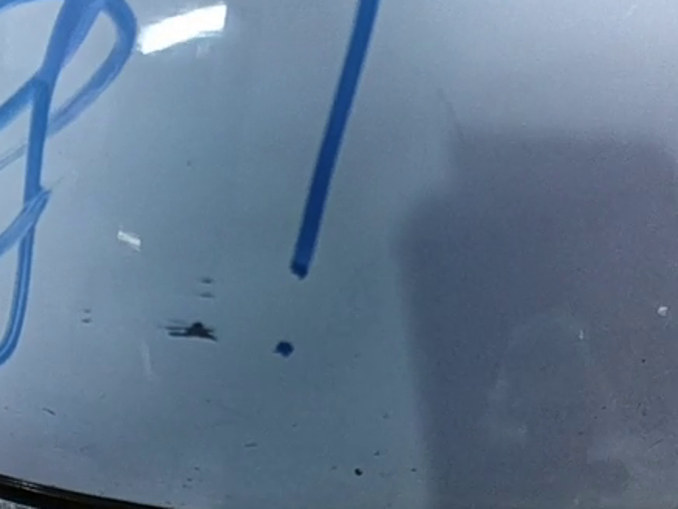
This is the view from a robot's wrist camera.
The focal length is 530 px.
(1) Roughly how far is point (90, 24) from point (524, 140) in the actual scene?
A) 3.5 in
B) 5.3 in
Solution: A
(2) What distance is point (548, 445) from the camera at?
A) 4.0 in
B) 0.9 in
C) 1.9 in
Solution: A
(3) depth of point (90, 24)
A) 7.9 in
B) 36.6 in
C) 17.0 in
D) 3.7 in
Solution: D
(4) how far away is point (140, 156) from the camera in this shot
A) 1.5 in
B) 3.8 in
C) 2.4 in
D) 5.9 in
Solution: B
(5) i need the depth for point (285, 28)
A) 3.8 in
B) 2.6 in
C) 5.5 in
D) 8.0 in
Solution: A
(6) distance from point (140, 156) to point (548, 445)?
A) 1.6 in
B) 2.5 in
C) 6.3 in
D) 4.0 in
Solution: D
(7) How far off is point (512, 501) from whoever took this picture?
A) 1.9 in
B) 4.0 in
Solution: B
(8) What distance is there between point (285, 28) and point (512, 501)?
A) 11.7 in
B) 7.0 in
C) 4.2 in
D) 19.5 in
Solution: C
